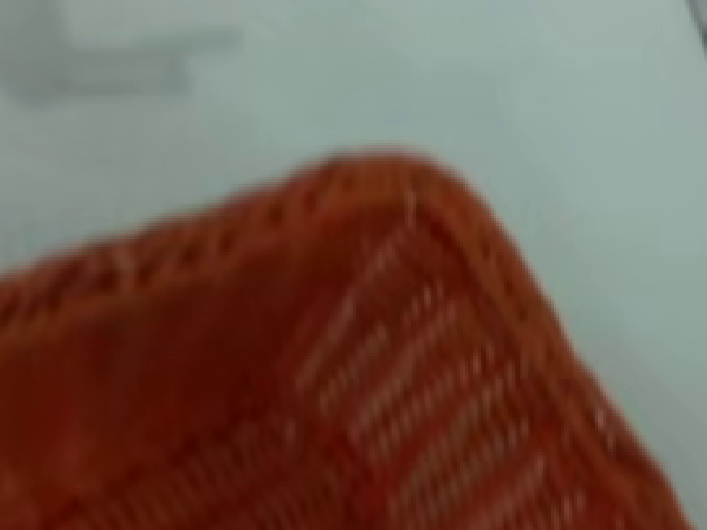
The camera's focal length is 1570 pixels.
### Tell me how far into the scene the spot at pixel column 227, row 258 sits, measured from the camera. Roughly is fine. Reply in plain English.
Approximately 40 centimeters.

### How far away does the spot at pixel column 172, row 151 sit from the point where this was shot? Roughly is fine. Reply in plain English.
Close to 52 centimeters.

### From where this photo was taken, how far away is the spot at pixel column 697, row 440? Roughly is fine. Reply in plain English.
I'd say 56 centimeters.

